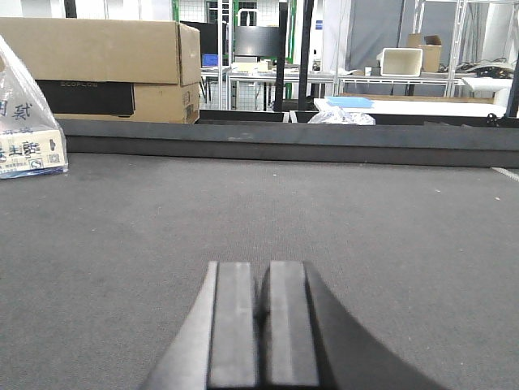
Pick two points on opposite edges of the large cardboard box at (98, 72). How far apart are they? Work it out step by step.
Actual span ≈ 21.3 cm
Edge pixels: (97, 119), (101, 20)
Span in the image = √((101 - 97)² + (119 - 20)²) = 99 px
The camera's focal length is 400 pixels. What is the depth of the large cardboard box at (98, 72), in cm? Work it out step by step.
Distance from the camera = focal length × actual span / span in the image = 400 × 21.3 / 99 = 86.1 cm
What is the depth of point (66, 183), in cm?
72.2
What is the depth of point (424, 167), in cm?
86.5
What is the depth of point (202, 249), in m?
0.504
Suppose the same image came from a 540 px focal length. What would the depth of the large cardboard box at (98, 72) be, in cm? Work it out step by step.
Distance from the camera = focal length × actual span / span in the image = 540 × 21.3 / 99 = 116.2 cm
